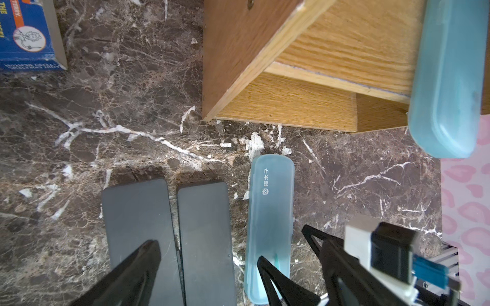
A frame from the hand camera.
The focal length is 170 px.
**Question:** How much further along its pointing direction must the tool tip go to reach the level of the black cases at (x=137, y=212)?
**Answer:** Close to 3.4 in.

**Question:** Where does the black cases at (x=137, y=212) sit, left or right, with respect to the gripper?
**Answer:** Confirmed: left.

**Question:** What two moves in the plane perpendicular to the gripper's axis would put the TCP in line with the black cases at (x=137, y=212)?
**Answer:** The gripper should go 4.6 in left and 2.3 in down.

